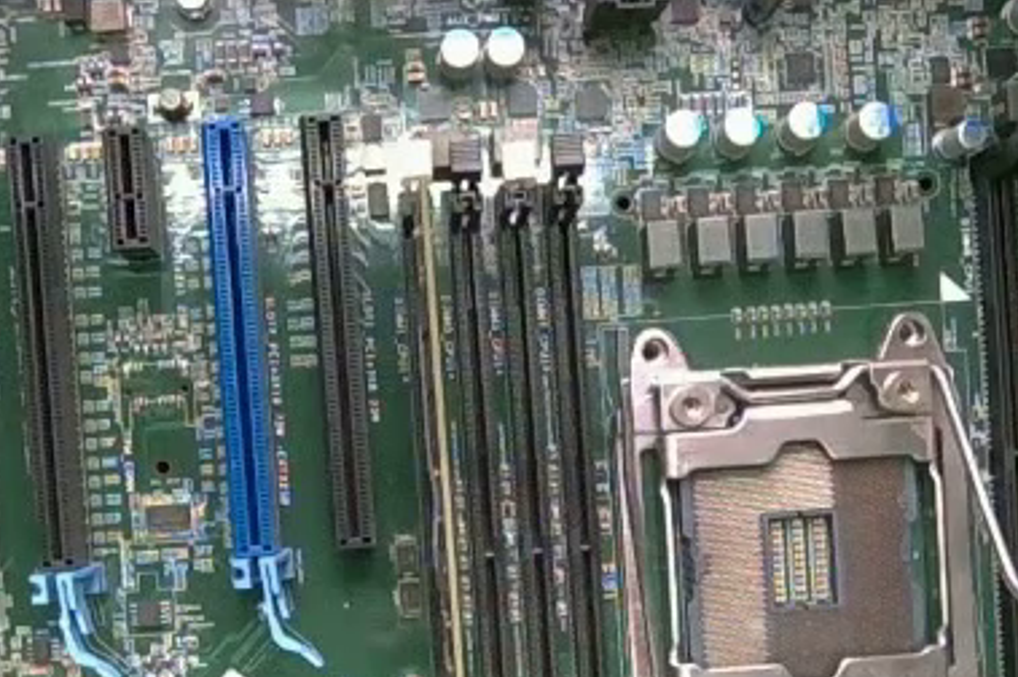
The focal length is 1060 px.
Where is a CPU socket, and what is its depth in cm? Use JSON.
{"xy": [804, 603], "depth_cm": 22.7}
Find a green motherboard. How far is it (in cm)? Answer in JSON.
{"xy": [412, 656], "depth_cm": 22.8}
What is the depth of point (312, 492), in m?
0.227
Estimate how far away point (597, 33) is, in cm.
22.6
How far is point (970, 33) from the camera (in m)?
0.228
